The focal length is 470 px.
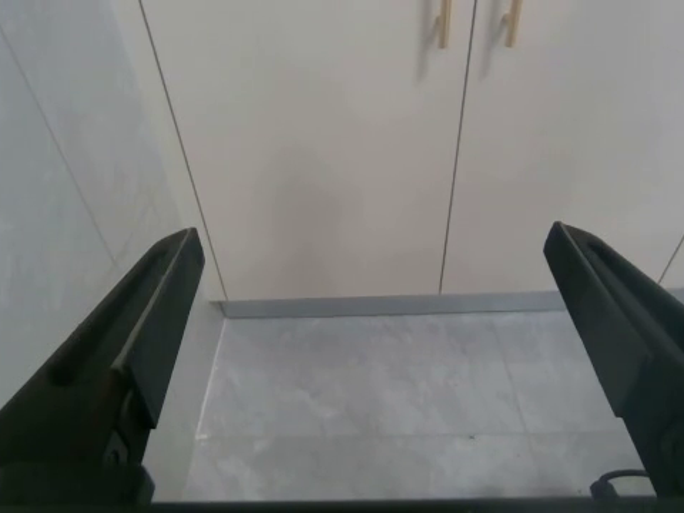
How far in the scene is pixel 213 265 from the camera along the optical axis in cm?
81.1

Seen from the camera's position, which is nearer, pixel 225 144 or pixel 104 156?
pixel 104 156

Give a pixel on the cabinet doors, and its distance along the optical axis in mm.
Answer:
[314, 143], 661 mm

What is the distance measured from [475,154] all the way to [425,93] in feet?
0.404

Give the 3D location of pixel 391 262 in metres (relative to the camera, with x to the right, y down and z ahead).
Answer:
(0.084, 0.010, 0.810)

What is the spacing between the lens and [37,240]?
42.9cm

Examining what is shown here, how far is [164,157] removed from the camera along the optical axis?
0.672 meters

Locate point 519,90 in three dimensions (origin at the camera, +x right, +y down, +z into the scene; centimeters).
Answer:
(23.5, -22.1, 61.7)

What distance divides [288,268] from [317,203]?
0.147 metres

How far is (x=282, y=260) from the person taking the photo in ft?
2.633

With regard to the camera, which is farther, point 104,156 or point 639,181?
point 639,181

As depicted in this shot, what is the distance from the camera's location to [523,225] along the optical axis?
2.505ft

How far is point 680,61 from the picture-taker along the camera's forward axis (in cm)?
59.4

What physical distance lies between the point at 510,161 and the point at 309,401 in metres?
0.523

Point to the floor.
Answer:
(358, 413)

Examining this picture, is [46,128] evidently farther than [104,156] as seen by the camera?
No

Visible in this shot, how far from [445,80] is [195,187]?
39.2cm

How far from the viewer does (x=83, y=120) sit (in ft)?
1.624

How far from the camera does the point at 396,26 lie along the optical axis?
22.14 inches
